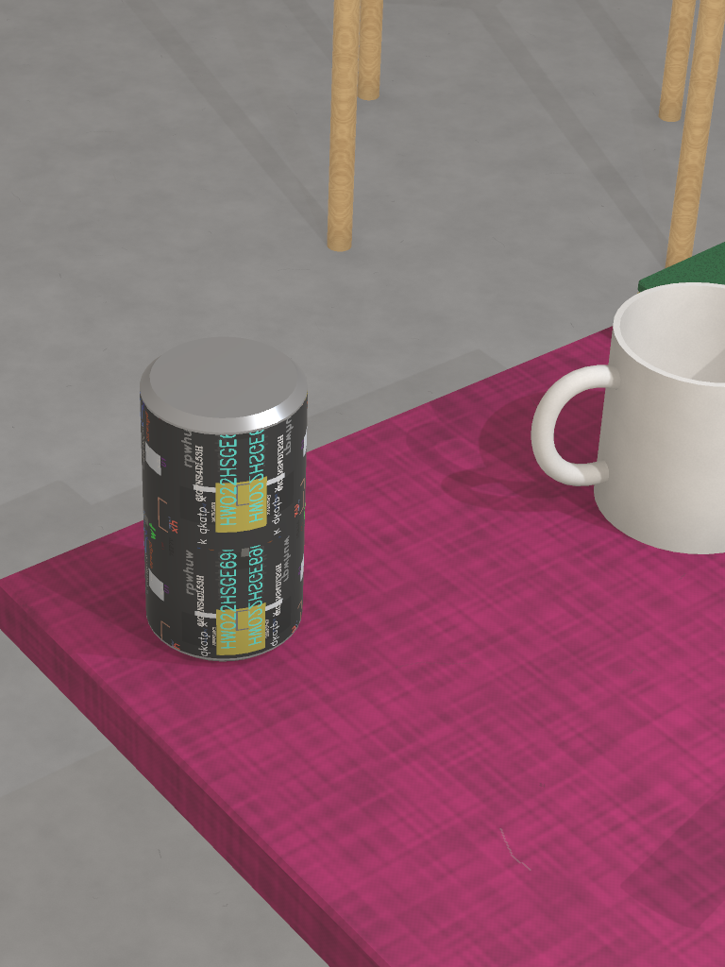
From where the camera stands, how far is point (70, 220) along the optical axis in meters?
2.549

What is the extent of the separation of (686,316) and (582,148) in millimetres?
1750

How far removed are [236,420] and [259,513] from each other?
0.045 m

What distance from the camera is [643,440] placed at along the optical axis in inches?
38.33

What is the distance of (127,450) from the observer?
2188 millimetres

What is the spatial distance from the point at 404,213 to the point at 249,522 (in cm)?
174.0

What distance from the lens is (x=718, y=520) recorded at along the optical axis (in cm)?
98.6

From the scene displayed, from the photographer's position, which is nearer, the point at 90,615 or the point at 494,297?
the point at 90,615

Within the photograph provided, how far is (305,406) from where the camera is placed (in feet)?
2.880

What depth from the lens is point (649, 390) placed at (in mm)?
958

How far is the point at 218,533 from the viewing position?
88.2cm

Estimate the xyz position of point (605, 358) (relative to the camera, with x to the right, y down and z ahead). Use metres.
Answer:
(0.122, -0.063, 1.124)

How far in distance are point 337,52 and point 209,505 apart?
1.570 m

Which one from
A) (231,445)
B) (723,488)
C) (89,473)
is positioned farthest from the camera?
(89,473)

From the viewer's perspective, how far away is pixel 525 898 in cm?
82.5

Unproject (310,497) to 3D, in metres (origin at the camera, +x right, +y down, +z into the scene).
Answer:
(-0.024, 0.006, 1.021)

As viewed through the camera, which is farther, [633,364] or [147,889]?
[147,889]

